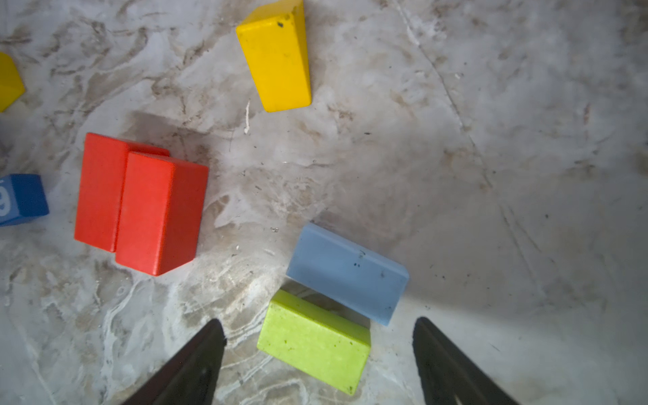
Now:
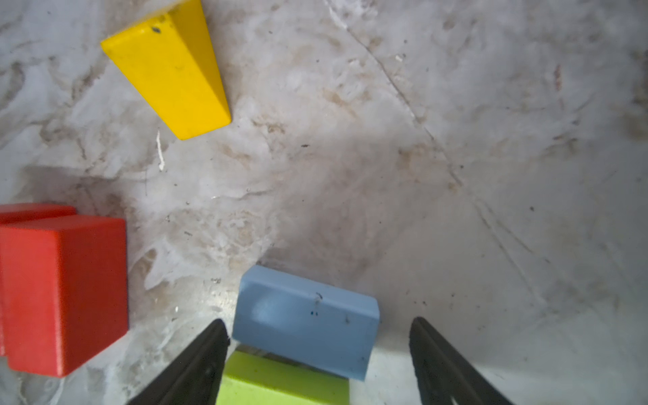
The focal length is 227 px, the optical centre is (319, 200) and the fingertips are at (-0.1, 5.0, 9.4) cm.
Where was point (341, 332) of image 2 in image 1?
[375, 284]
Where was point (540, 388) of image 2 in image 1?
[527, 364]
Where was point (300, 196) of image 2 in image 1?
[356, 174]
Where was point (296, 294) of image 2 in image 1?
[345, 248]
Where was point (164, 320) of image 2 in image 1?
[225, 254]
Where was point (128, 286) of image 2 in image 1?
[201, 222]
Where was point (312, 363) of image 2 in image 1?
[347, 303]
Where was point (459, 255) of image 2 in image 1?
[479, 243]
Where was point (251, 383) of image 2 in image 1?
[295, 312]
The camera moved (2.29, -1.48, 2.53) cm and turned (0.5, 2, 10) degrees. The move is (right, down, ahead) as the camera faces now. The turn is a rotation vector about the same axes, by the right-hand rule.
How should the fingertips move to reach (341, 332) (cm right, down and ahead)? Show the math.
Same point in image 1: (375, 284)
Lens distortion: small
Corrected for the turn = (375, 284) rotated by (-0.5, -2, -10) degrees = (381, 275)
Disparity in y = 275 - 332 = -57 px
Pixels from centre = 275 - 200 = 75 px
Depth = (focal length · move down - pixels from centre · move ahead) / disparity = (227 · (-1.48) - 75 · 2.53) / (-57) = (-335.96 - 189.75) / (-57) = -525.71 / (-57) = 9.2 cm
Right of the camera ≈ 0.9 cm
Down from the camera ≈ 5.0 cm
Offset = (right, down, depth) - fingertips = (0.9, 5.0, 9.2) - (-0.1, 5.0, 9.4) = (1.0, 0.0, -0.2) cm
Between the fingers? yes
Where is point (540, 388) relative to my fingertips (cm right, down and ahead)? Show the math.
Same point in image 1: (527, 364)
Lens distortion: small
Corrected for the turn = (527, 364) rotated by (-0.5, -2, -10) degrees = (538, 325)
Disparity in y = 325 - 388 = -63 px
Pixels from centre = 325 - 200 = 125 px
Depth = (focal length · move down - pixels from centre · move ahead) / disparity = (227 · (-1.48) - 125 · 2.53) / (-63) = (-335.96 - 316.25) / (-63) = -652.21 / (-63) = 10.4 cm
Right of the camera ≈ 10.2 cm
Down from the camera ≈ 8.1 cm
Offset = (right, down, depth) - fingertips = (10.2, 8.1, 10.4) - (-0.1, 5.0, 9.4) = (10.3, 3.1, 1.0) cm
Between the fingers? no
